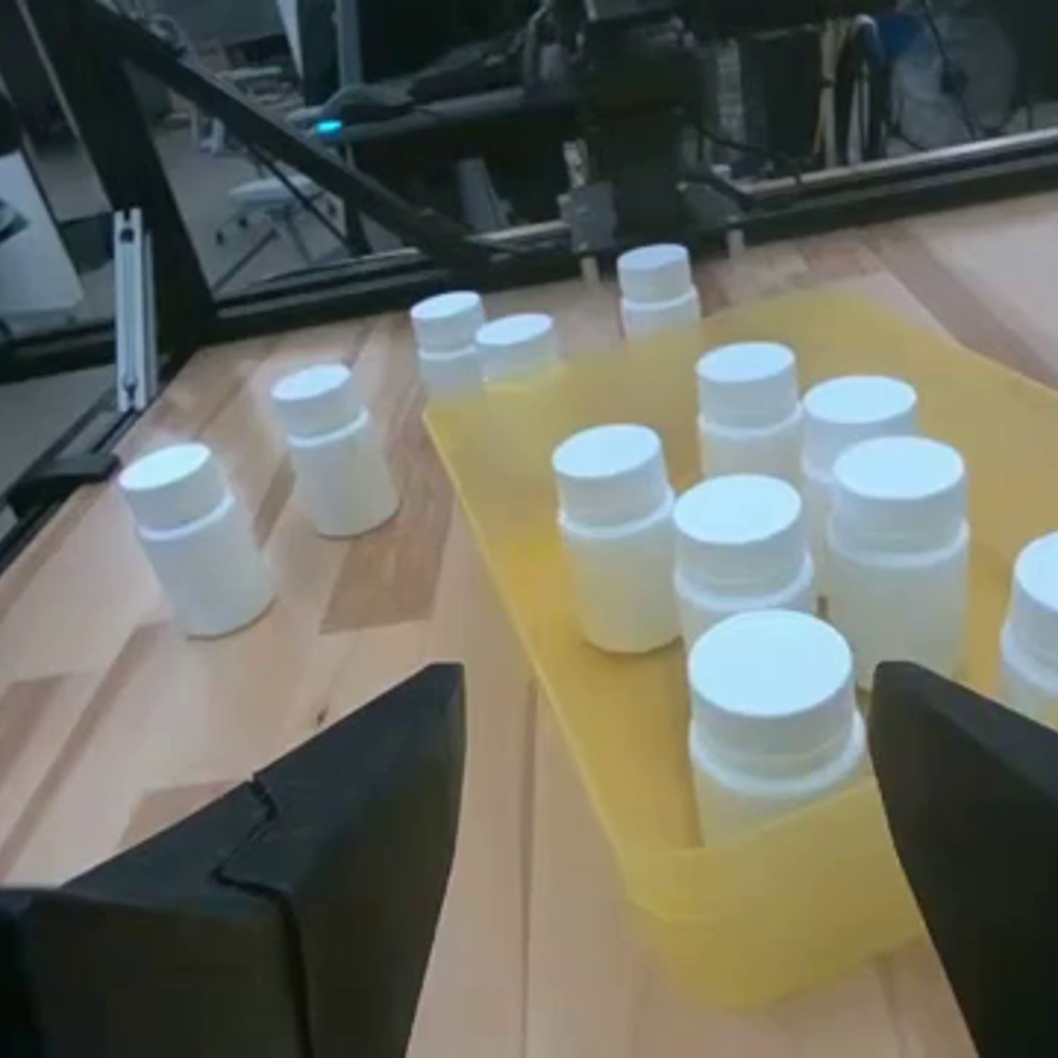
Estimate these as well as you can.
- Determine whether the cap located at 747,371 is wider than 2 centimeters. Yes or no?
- yes
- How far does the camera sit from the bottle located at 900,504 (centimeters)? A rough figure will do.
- Close to 26 centimeters.
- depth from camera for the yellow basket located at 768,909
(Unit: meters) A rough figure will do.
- Around 0.20 meters.
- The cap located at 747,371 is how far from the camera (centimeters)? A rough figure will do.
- Depth: 34 centimeters.
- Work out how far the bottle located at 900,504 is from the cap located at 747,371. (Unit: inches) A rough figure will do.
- I get 4 inches.
